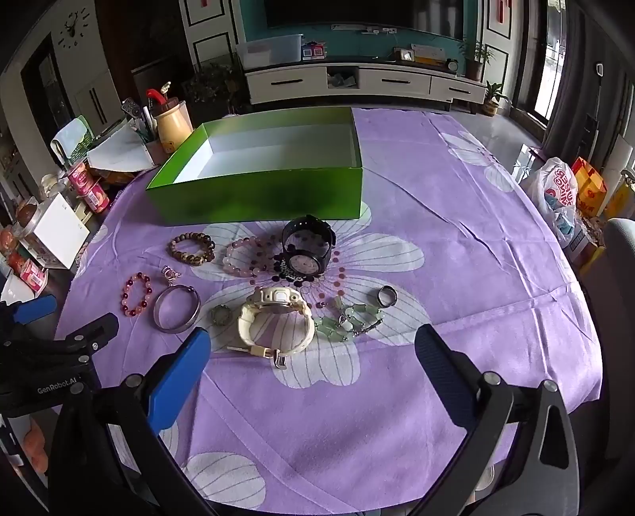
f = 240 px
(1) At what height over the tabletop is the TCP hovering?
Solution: about 83 mm
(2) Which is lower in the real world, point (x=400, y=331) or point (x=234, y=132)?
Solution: point (x=400, y=331)
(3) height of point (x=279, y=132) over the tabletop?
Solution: about 30 mm
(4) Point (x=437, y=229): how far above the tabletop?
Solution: about 0 mm
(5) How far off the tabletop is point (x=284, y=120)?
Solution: about 54 mm
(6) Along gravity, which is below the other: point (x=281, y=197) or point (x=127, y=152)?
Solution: point (x=281, y=197)
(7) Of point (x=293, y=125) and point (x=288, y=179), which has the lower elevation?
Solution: point (x=293, y=125)
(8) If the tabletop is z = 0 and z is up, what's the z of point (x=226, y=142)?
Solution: about 23 mm
